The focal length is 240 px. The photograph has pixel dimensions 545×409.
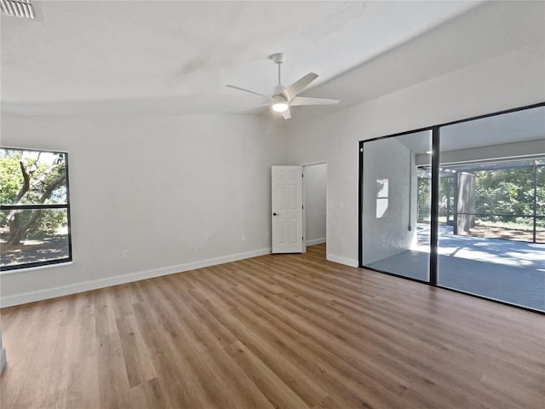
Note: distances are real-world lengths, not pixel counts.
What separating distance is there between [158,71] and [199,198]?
2499 mm

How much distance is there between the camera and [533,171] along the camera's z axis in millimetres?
3275

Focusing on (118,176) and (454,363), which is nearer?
(454,363)

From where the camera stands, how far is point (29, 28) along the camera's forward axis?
1.68 metres

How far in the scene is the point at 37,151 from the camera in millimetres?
3309

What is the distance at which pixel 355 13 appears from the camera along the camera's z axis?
2.09 meters

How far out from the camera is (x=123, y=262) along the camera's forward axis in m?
3.95

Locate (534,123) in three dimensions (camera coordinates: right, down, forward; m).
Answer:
(3.53, -1.10, 3.18)

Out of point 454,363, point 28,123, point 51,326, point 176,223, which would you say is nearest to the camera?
point 454,363

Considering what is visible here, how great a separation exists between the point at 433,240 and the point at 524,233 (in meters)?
1.58

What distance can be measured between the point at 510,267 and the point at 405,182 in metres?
2.14

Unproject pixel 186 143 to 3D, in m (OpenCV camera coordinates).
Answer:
(-1.63, -1.16, 4.50)

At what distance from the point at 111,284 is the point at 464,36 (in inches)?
225

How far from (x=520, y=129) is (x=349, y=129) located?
2.42 metres

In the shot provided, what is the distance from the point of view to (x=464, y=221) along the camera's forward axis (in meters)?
4.11

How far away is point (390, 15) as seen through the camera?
7.06 feet

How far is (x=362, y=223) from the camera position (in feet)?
14.7

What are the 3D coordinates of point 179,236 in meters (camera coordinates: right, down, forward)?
(-1.76, 0.60, 4.47)

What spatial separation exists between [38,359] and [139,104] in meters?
3.18

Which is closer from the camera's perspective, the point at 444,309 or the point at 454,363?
the point at 454,363

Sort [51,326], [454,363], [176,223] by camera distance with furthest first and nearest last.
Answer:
[176,223] → [51,326] → [454,363]

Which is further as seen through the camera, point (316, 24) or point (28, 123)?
point (28, 123)

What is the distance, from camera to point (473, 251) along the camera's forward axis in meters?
4.56
